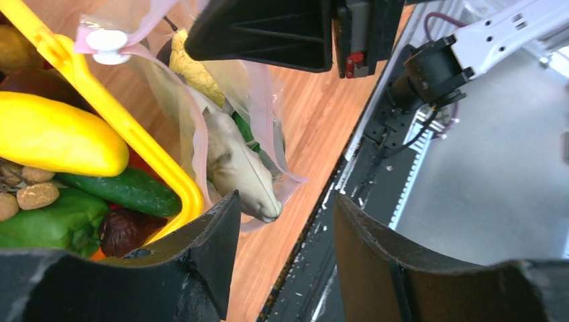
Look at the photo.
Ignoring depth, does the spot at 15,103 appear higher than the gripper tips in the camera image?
Yes.
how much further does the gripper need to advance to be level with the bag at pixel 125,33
Around 0.048 m forward.
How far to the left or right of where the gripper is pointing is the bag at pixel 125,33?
My estimate is 0.074 m to the left.
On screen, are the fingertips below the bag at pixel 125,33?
Yes.
